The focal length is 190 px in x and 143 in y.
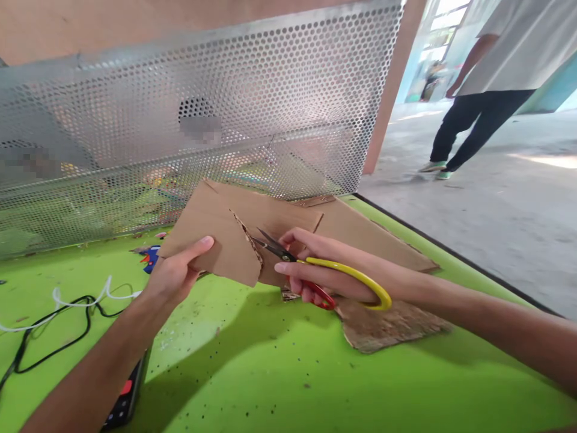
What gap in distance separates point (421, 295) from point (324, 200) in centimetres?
46.8

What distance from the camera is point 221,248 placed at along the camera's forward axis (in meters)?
0.235

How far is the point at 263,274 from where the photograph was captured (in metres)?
0.255

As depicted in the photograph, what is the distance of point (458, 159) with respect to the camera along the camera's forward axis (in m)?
2.203

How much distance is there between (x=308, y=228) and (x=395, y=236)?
11.50 inches

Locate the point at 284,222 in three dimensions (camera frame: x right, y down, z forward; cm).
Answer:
(-0.7, 1.0, 26.2)

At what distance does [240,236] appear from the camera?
0.791 feet

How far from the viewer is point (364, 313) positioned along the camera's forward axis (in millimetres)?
334

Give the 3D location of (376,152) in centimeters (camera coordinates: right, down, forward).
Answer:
(97.7, -97.7, 246.3)

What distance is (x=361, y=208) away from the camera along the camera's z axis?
1.968 ft

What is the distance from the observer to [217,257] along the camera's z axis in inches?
9.15

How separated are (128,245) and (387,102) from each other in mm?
2386

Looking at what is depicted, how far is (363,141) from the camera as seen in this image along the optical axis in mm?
543

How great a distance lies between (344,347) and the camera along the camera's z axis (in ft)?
0.954

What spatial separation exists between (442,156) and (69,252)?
2.980m

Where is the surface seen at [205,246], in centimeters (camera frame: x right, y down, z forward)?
(-10.5, 5.0, 22.3)
